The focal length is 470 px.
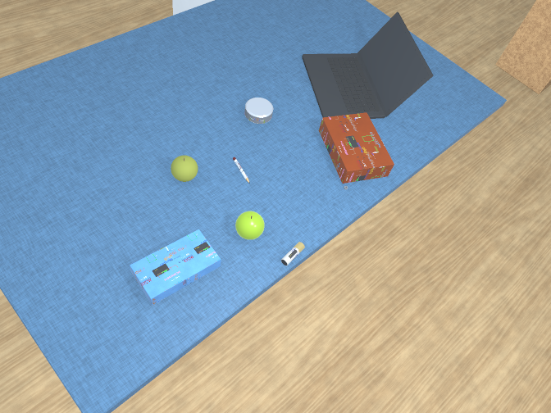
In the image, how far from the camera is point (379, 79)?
1564 millimetres

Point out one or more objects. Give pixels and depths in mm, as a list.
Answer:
- battery (293, 253): 1169 mm
- laptop (369, 74): 1607 mm
- box (175, 266): 1088 mm
- can (258, 110): 1414 mm

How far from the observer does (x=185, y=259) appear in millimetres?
1102

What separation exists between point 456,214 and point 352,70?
911 mm

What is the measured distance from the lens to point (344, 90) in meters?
1.553

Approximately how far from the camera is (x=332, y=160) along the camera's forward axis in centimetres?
138.3

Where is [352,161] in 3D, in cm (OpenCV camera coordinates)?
(21.5, -12.5, 131.8)

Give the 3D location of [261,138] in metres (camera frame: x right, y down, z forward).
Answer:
(-0.040, -0.203, 1.400)

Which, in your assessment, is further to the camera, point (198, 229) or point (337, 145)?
point (337, 145)

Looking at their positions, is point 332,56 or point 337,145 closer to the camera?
point 337,145

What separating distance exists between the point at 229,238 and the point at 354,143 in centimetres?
46.5

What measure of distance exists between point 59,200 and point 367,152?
831 mm

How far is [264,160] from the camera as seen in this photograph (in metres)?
1.353

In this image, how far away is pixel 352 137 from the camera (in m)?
1.372

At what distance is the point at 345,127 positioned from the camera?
1.391 m

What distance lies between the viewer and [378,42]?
1.603m

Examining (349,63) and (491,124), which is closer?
(349,63)

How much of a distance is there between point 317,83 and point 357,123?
0.788 feet
